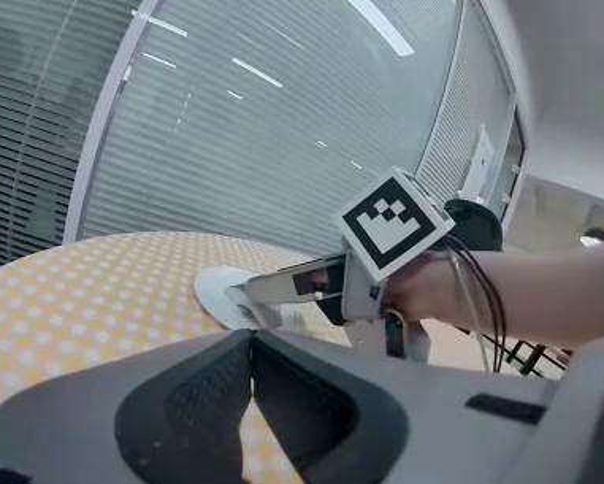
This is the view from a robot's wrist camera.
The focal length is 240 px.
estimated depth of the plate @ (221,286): 29.3 cm.
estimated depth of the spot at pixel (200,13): 36.1 cm.
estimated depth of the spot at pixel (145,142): 42.3 cm.
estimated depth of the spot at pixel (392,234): 17.3 cm.
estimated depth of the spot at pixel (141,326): 17.5 cm.
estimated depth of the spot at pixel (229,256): 41.7 cm.
